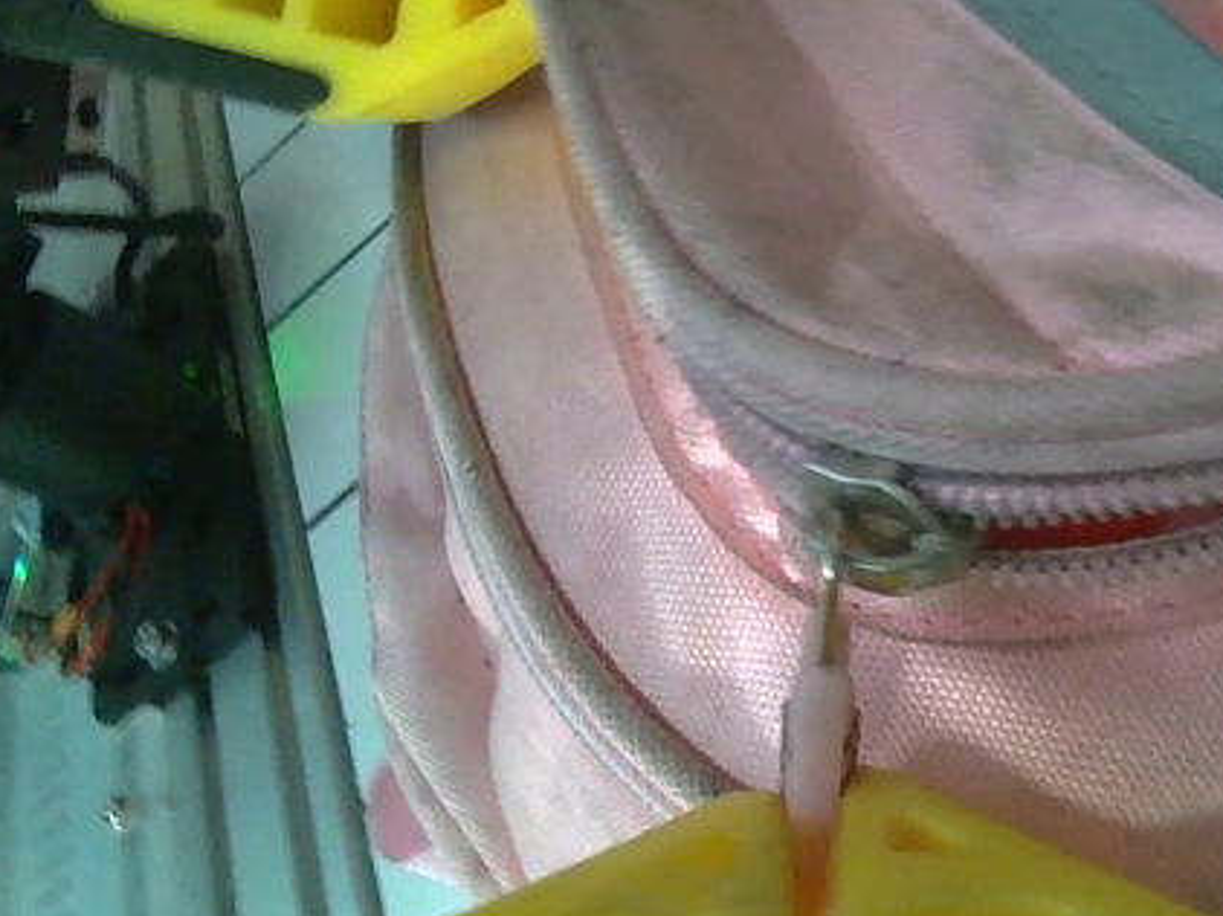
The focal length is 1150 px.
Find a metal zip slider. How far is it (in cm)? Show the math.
Pixel: (891, 546)
Endpoints: (807, 526), (972, 526)
Size in the image = 972 − 807 = 165 px
Actual size ≈ 1.5 cm
Depth = focal length × actual size / size in the image = 1150 × 1.5 / 165 = 10.5 cm
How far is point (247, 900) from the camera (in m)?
0.296
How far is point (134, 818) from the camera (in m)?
0.333
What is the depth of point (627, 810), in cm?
12.3
